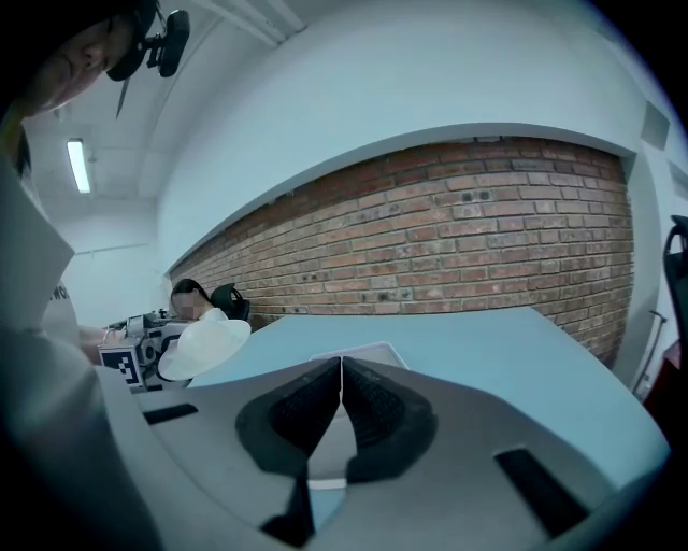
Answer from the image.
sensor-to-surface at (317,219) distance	77 cm.
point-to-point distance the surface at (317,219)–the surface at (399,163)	45 cm.
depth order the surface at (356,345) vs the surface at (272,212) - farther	The surface at (272,212).
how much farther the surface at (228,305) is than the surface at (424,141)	39 cm.
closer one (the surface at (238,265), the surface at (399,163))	The surface at (399,163).
